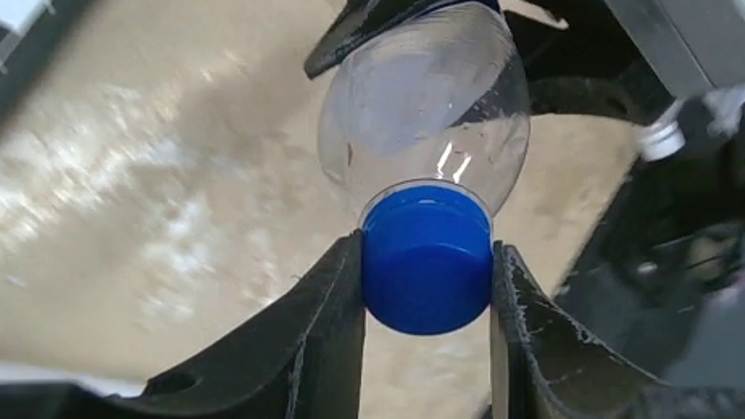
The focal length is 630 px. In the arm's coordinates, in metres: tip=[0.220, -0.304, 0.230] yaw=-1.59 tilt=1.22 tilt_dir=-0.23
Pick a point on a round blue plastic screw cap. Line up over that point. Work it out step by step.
Round blue plastic screw cap: pixel (428, 257)
Spot straight below the gripper: (427, 249)
Gap right in the image ≈ -0.007 m
Gap up in the image ≈ -0.004 m
Image right, in the arm's axes = (cos(yaw), sin(yaw)) = (cos(-1.59), sin(-1.59)) = (-0.019, -1.000)
Image up, in the arm's axes = (-sin(yaw), cos(yaw)) = (1.000, -0.019)
Move = gap right × image right + gap up × image up = -0.007 × (-0.019, -1.000) + (-0.004) × (1.000, -0.019) = (-0.004, 0.007) m
Goal = tip + move = (0.220, -0.304) + (-0.004, 0.007) = (0.216, -0.297) m
Length of the move = √((-0.004)² + 0.007²) = 0.008 m
Lined up already (within 0.02 m)? 0.008 < 0.02, so yes
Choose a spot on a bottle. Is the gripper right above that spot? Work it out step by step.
Bottle: pixel (424, 120)
Spot straight below the gripper: (427, 249)
Gap right in the image ≈ 0.003 m
Gap up in the image ≈ 0.036 m
Image right, in the arm's axes = (cos(yaw), sin(yaw)) = (cos(-1.59), sin(-1.59)) = (-0.019, -1.000)
Image up, in the arm's axes = (-sin(yaw), cos(yaw)) = (1.000, -0.019)
Move = gap right × image right + gap up × image up = 0.003 × (-0.019, -1.000) + 0.036 × (1.000, -0.019) = (0.036, -0.004) m
Goal = tip + move = (0.220, -0.304) + (0.036, -0.004) = (0.256, -0.308) m
Length of the move = √(0.036² + (-0.004)²) = 0.036 m
Lined up (within 0.02 m)? 0.036 ≥ 0.02, so no
